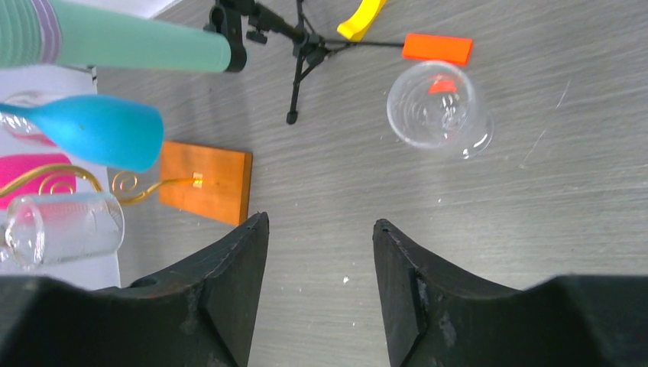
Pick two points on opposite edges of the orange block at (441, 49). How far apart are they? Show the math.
True span ≈ 7.5 cm
Opposite edges: (404, 44), (470, 53)
Span in pixels = √((470 − 404)² + (53 − 44)²) = 67 px
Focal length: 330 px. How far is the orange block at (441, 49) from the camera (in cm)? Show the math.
Depth = focal length × true span ÷ span in pixels = 330 × 7.5 ÷ 67 = 36.9 cm
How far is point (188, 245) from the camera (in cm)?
62.8
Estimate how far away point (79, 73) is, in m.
0.811
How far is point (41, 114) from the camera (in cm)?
31.4
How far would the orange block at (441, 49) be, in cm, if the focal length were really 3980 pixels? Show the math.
Depth = focal length × true span ÷ span in pixels = 3980 × 7.5 ÷ 67 = 445.5 cm
